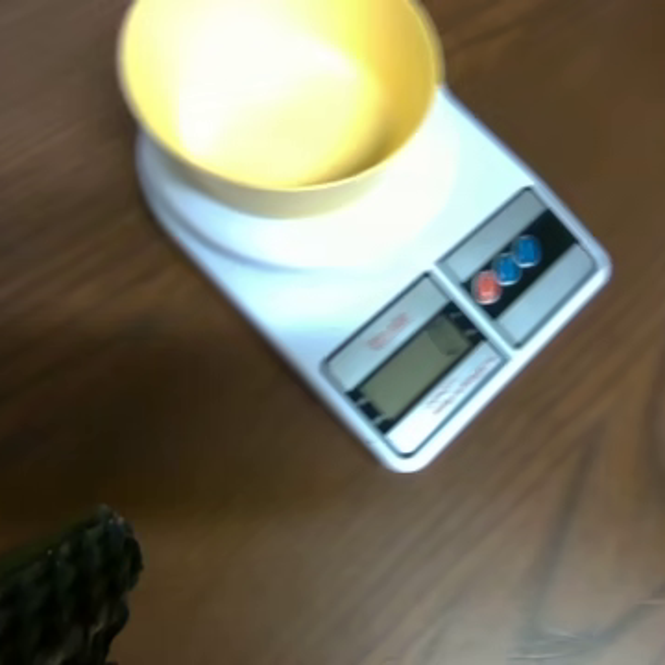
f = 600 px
forward reach from the gripper tips to the pale yellow-green bowl at pixel (278, 85) - 0.22 meters
the pale yellow-green bowl at pixel (278, 85) horizontal side vs hand - left
approach-axis distance from the gripper tips to the white scale at pixel (409, 292) - 0.18 meters
